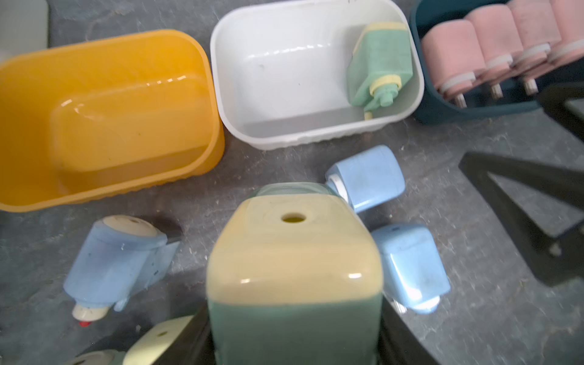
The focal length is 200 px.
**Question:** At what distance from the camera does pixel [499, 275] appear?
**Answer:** 27.8 centimetres

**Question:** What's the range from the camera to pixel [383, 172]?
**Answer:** 20.9 centimetres

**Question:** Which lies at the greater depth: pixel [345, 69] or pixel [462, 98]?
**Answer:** Pixel [345, 69]

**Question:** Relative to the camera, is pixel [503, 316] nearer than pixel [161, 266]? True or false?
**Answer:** False

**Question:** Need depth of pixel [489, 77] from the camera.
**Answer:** 25.6 centimetres

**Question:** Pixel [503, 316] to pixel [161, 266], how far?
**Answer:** 43.7 centimetres

